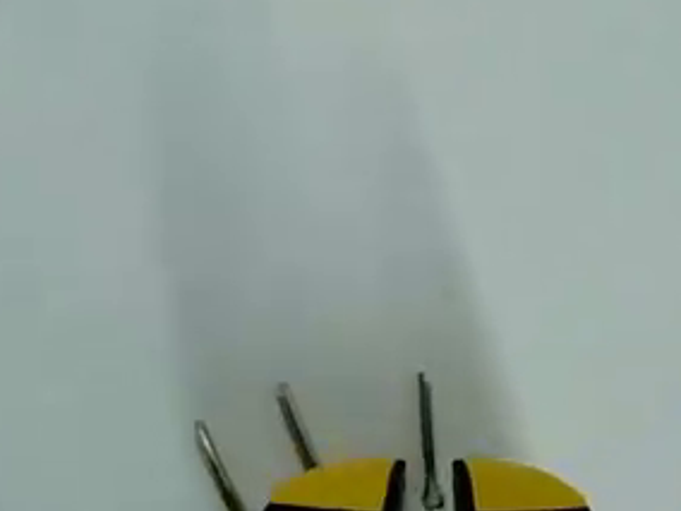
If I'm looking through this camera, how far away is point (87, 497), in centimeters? 13.0 centimeters, roughly.
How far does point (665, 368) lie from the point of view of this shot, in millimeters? It's roughly 131 millimeters from the lens.
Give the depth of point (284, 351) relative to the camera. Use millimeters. I'd say 139 millimeters.
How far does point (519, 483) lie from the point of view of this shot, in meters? Approximately 0.091 meters.
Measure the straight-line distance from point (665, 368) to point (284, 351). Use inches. It comes to 4.5 inches.
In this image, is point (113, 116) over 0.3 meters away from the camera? No
